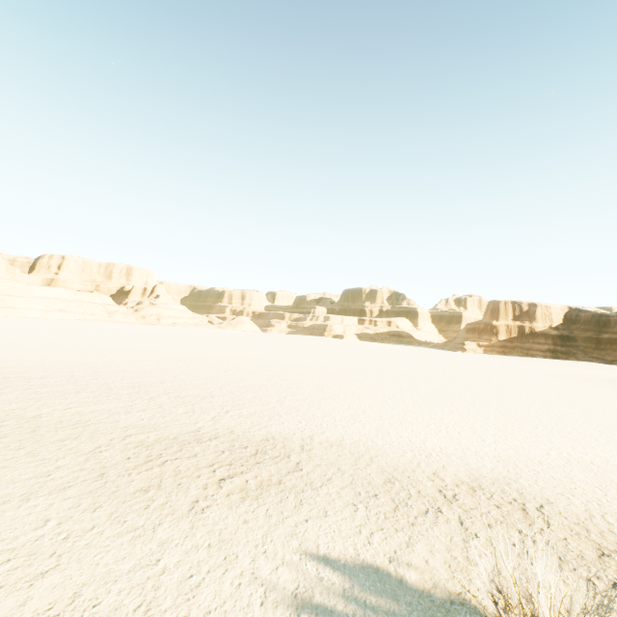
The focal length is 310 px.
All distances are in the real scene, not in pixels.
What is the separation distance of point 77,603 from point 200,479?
119 inches

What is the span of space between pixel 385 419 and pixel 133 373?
13957 millimetres

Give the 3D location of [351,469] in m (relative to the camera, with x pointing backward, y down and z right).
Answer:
(-7.70, 4.00, 1.07)

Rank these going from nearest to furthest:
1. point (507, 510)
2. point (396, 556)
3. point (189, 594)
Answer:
point (189, 594) < point (396, 556) < point (507, 510)

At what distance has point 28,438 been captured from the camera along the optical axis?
7906mm

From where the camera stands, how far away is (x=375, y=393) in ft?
57.4

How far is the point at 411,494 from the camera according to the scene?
672cm

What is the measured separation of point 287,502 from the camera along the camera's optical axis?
6.00 m

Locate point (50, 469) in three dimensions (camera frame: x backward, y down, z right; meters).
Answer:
(-6.46, 3.38, -5.40)

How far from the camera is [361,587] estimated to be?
4148mm

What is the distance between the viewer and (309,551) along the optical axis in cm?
473

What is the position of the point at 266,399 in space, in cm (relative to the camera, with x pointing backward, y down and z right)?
(-1403, 414, -191)

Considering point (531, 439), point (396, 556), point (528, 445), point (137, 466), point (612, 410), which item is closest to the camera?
point (396, 556)

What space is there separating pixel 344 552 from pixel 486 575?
6.37ft

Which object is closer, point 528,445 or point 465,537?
point 465,537

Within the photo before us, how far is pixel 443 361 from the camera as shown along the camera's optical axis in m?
47.8

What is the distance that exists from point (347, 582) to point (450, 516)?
2.88 metres

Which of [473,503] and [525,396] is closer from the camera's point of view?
[473,503]

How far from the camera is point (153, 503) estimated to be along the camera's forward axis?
5.61 m

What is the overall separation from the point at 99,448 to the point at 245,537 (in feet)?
16.3

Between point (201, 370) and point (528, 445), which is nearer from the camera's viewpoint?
point (528, 445)

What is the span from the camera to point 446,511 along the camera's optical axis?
6.16m

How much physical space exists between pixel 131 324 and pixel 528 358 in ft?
305
